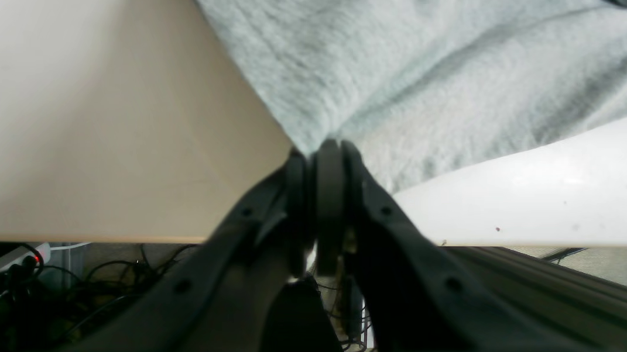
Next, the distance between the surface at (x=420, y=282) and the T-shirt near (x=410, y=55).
12.6 cm
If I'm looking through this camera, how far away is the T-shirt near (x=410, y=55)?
15.6 cm
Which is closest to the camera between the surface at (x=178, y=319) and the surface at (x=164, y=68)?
the surface at (x=178, y=319)
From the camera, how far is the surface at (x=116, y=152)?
16.7 cm
